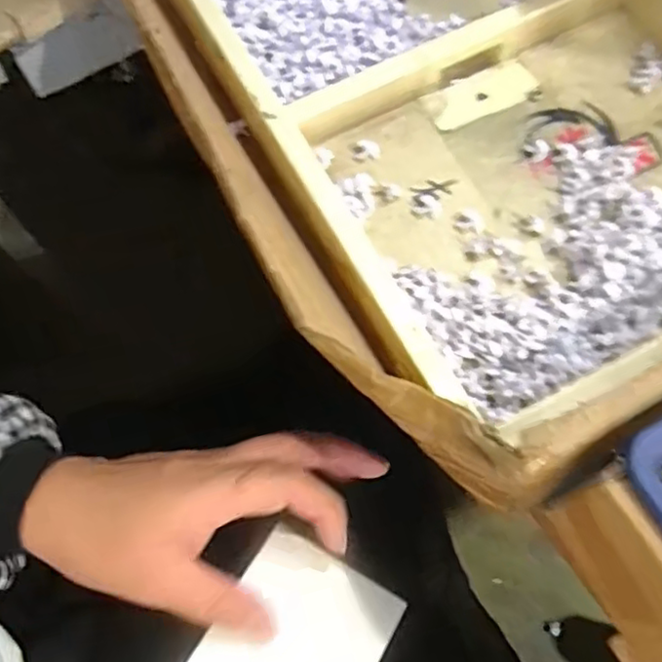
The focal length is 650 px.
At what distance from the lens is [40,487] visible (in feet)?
0.85

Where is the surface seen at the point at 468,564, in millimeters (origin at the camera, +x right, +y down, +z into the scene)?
(200, 343, 929)

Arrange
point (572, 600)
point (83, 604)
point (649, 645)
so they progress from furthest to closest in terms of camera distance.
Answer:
point (572, 600)
point (83, 604)
point (649, 645)

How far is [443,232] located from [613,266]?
0.223 ft

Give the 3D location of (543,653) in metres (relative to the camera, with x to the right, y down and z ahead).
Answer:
(0.299, 0.455, 0.888)

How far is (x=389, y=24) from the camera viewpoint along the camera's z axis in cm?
31.2

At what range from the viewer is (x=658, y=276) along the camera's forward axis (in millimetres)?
253

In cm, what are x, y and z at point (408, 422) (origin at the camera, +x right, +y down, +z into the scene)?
(2.7, 3.3, 22.7)

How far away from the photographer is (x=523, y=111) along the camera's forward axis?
0.30 metres

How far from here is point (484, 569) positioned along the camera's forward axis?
0.92 meters

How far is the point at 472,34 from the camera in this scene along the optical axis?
0.964ft

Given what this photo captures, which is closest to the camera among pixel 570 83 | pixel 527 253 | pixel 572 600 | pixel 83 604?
pixel 527 253

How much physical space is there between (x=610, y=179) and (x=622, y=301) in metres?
0.06

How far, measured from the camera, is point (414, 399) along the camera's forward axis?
8.78 inches

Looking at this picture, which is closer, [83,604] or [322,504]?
[322,504]

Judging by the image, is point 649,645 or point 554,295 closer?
point 649,645

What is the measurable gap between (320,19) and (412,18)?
4.4cm

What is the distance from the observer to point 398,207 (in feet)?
0.92

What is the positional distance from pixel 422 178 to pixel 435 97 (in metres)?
0.04

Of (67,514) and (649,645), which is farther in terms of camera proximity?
(67,514)

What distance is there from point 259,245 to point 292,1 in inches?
5.41

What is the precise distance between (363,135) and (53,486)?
0.657 ft

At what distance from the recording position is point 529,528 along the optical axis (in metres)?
0.92
